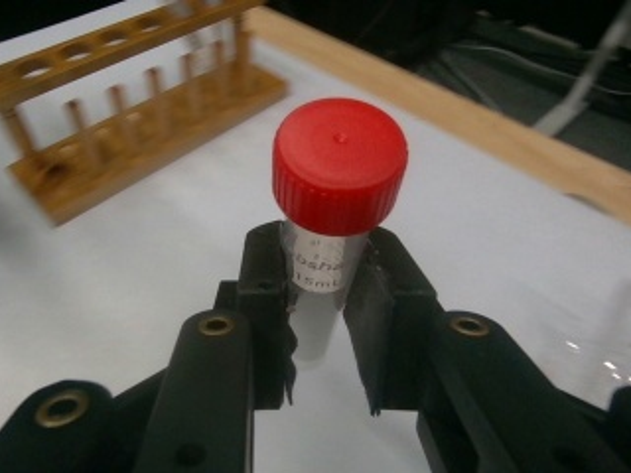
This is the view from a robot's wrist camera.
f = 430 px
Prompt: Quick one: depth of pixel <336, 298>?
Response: ~9.3 cm

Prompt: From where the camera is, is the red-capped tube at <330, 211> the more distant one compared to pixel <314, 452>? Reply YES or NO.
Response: NO

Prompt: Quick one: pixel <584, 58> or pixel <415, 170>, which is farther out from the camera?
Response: pixel <584, 58>

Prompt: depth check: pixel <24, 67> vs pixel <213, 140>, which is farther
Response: pixel <213, 140>

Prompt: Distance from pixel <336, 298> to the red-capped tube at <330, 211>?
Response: ~3.1 cm

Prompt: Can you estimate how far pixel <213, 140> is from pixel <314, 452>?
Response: ~25.3 cm

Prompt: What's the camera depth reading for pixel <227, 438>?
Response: ~4.8 cm

